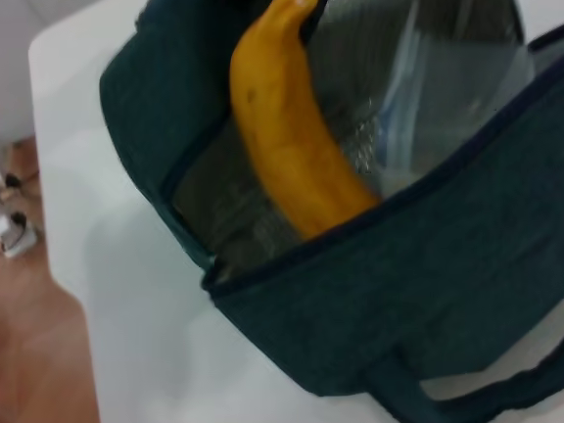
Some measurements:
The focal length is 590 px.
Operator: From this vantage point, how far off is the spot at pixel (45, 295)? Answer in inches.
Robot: Approx. 56.5 in.
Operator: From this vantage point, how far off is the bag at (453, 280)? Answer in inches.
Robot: Approx. 8.3 in.
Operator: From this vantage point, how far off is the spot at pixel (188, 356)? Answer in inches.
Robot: Approx. 15.4 in.
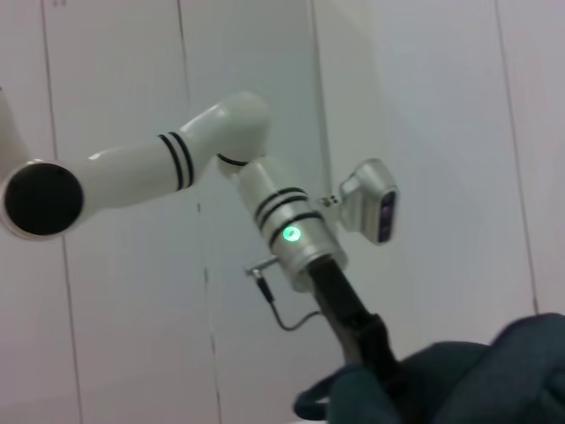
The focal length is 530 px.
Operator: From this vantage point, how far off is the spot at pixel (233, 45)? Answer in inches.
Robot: Approx. 56.3 in.
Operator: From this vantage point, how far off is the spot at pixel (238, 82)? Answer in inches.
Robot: Approx. 56.6 in.
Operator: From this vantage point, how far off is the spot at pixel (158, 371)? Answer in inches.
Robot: Approx. 56.7 in.
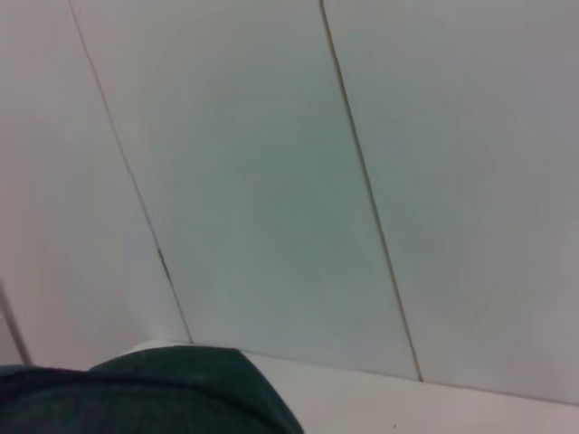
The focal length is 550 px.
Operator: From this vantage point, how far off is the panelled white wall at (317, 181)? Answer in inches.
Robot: Approx. 19.8 in.
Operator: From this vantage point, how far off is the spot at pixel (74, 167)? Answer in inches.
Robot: Approx. 31.0 in.
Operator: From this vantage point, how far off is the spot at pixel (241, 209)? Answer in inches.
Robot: Approx. 23.1 in.
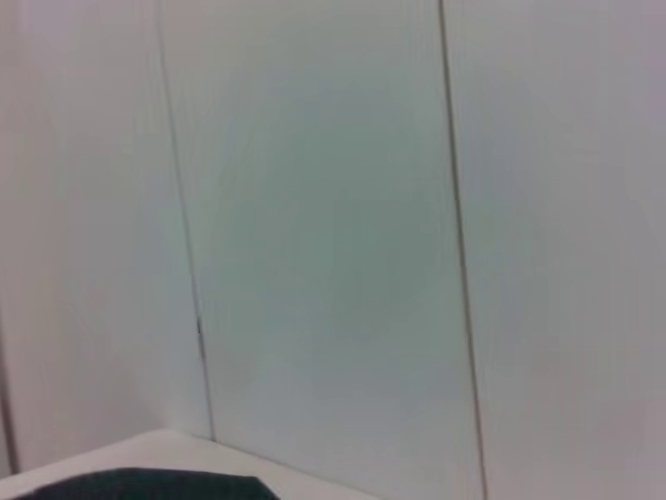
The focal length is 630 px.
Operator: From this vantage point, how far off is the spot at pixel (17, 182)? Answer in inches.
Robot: Approx. 39.8 in.
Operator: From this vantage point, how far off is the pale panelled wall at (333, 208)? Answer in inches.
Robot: Approx. 21.4 in.
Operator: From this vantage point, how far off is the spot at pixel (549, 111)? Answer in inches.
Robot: Approx. 15.9 in.
